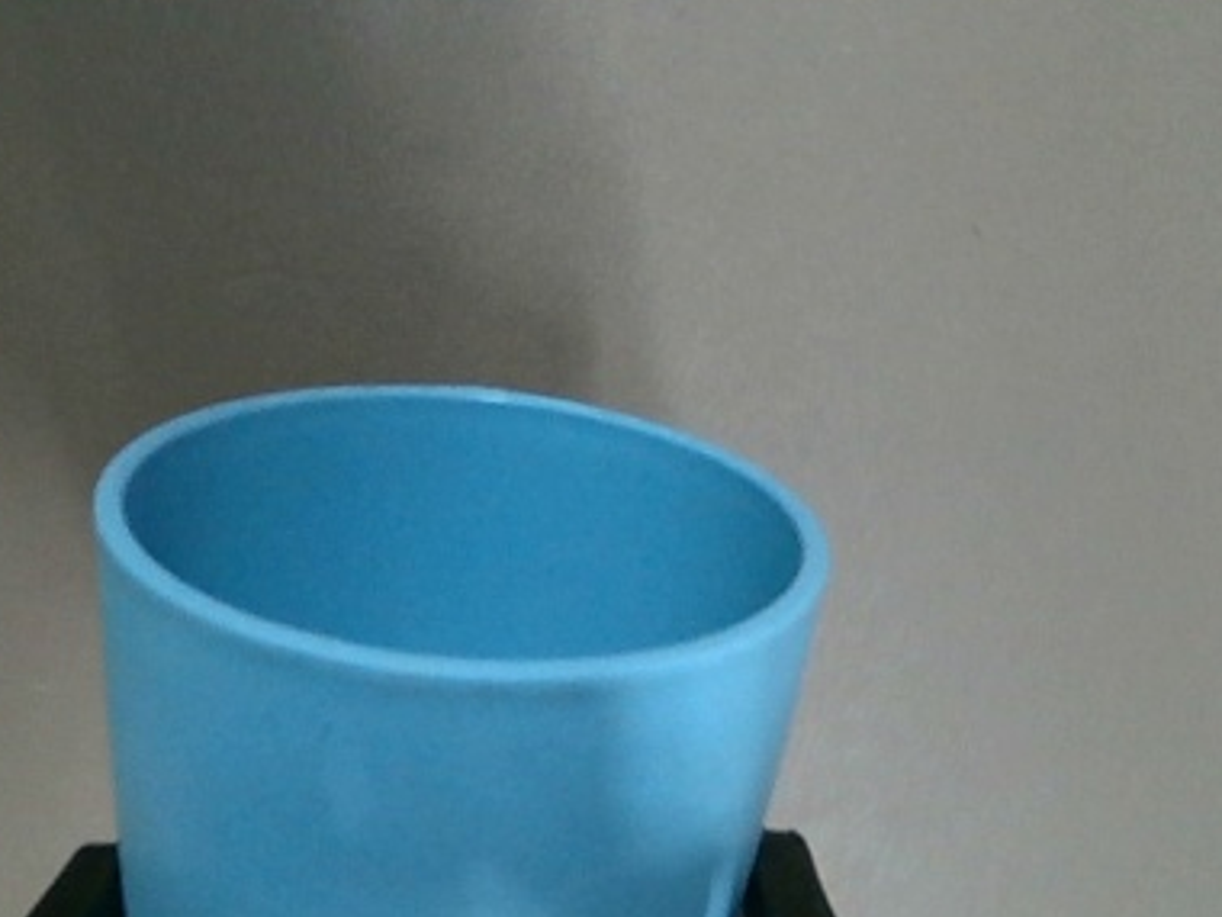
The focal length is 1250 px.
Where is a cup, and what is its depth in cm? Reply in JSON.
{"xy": [384, 883], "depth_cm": 11.7}
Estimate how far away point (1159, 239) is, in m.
0.22
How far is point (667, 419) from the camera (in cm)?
22.0
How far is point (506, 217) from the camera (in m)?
0.21
